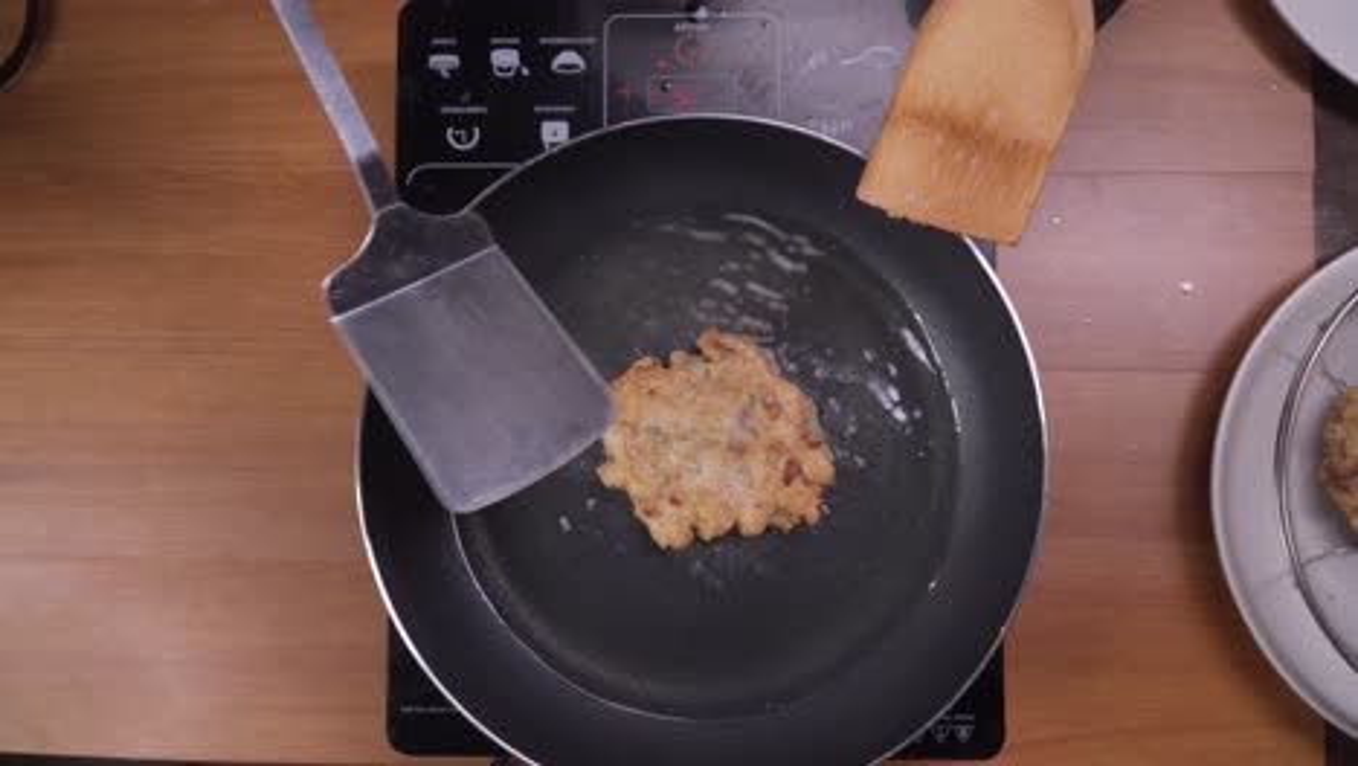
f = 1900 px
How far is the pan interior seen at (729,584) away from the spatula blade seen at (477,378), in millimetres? 158 mm
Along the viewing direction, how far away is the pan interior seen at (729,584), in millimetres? 832 mm
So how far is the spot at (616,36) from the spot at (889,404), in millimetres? 205 mm
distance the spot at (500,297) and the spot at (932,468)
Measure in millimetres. 208 mm
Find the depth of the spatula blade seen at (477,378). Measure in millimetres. 751 mm
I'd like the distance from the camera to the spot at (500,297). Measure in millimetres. 765 mm
